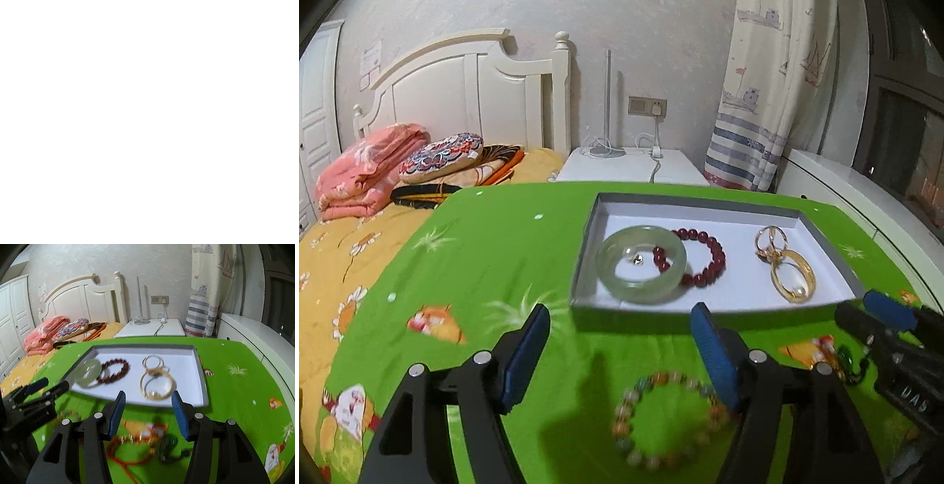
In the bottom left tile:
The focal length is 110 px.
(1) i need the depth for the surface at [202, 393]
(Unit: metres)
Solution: About 0.165 m.
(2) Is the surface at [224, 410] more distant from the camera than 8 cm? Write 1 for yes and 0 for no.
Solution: 1
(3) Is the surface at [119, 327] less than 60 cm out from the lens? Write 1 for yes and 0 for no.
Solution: 0
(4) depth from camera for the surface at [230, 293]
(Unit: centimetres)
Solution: About 41.9 cm.
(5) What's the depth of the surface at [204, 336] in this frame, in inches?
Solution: About 24.6 in.
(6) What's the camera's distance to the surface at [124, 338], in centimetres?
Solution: About 40.9 cm.
